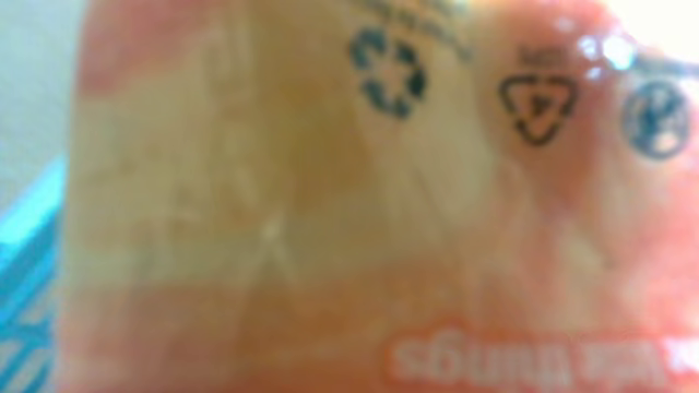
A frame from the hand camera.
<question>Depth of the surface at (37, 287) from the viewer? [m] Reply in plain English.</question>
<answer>Seen from the camera, the surface at (37, 287) lies at a depth of 0.194 m.</answer>
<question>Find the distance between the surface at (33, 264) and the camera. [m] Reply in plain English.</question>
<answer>In camera coordinates, the surface at (33, 264) has a depth of 0.189 m.</answer>
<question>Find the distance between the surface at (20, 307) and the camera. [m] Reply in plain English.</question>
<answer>From where the picture was taken, the surface at (20, 307) is about 0.188 m away.</answer>
